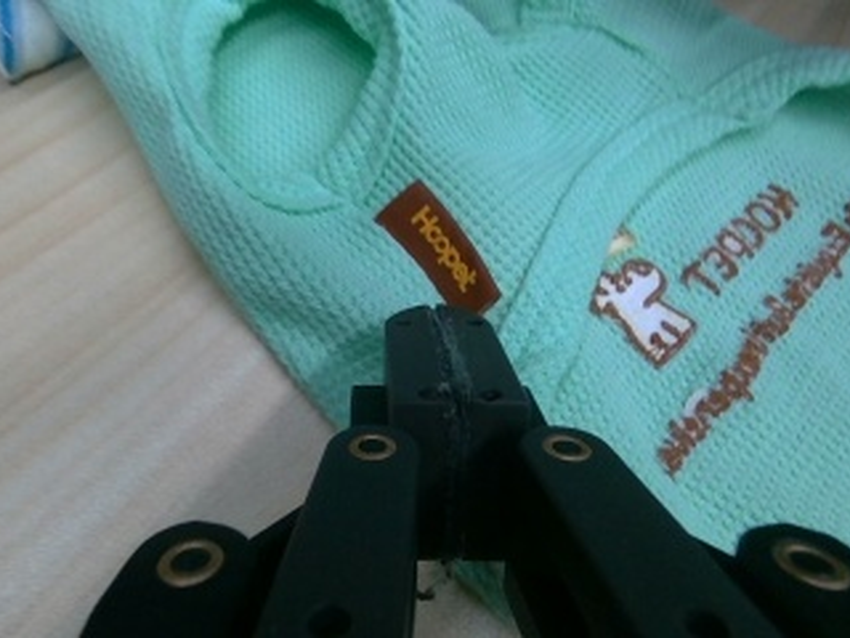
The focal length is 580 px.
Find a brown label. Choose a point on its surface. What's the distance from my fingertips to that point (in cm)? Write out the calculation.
Where the fingertips would meet: pixel (431, 357), depth ≈ 11.4 cm
Brown label: pixel (436, 248), depth ≈ 11.2 cm
Ahead = object depth − fingertip depth = 11.2 − 11.4 = -0.2 cm
Right of the fingertips ≈ 0.1 cm
Down from the fingertips ≈ -2.1 cm
Distance = √(ahead² + right² + down²) = √((-0.2)² + 0.1² + (-2.1)²) = 2.1 cm
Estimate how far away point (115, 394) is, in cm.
11.2
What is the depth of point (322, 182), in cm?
12.3
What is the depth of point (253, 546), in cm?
5.8
